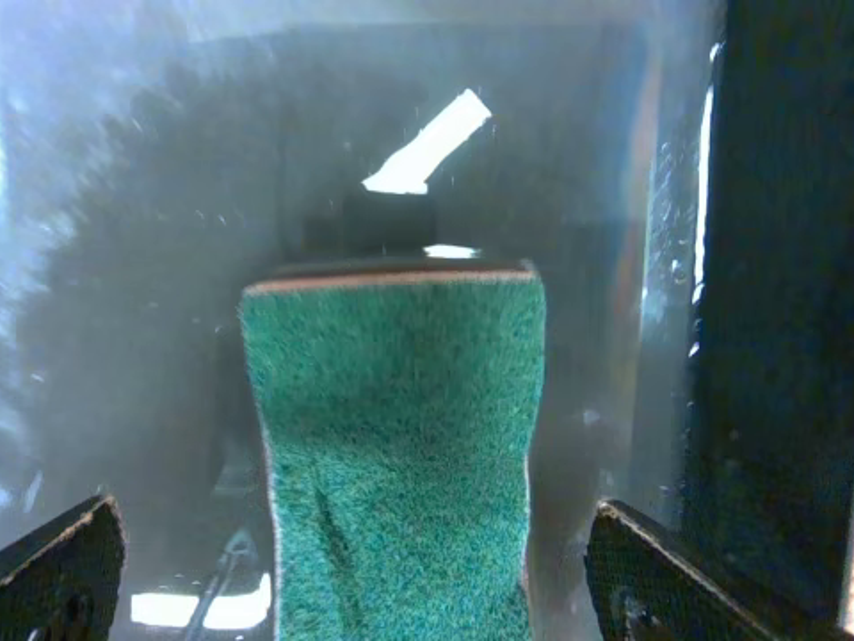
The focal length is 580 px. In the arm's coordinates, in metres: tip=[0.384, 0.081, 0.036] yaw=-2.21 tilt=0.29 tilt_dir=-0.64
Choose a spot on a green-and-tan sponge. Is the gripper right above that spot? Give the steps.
Green-and-tan sponge: at (395, 357)
Spot straight below the gripper: (351, 494)
Error right in the image ≈ 0.008 m
Error up in the image ≈ 0.026 m
Image right, in the arm's axes = (cos(yaw), sin(yaw)) = (cos(-2.21), sin(-2.21)) = (-0.597, -0.803)
Image up, in the arm's axes = (-sin(yaw), cos(yaw)) = (0.803, -0.597)
Move = error right × image right + error up × image up = 0.008 × (-0.597, -0.803) + 0.026 × (0.803, -0.597) = (0.016, -0.022) m
Goal = tip + move = (0.384, 0.081) + (0.016, -0.022) = (0.400, 0.059) m
Distance to move = √(0.016² + (-0.022)²) = 0.027 m
Lined up (within 0.02 m)? 0.027 ≥ 0.02, so no
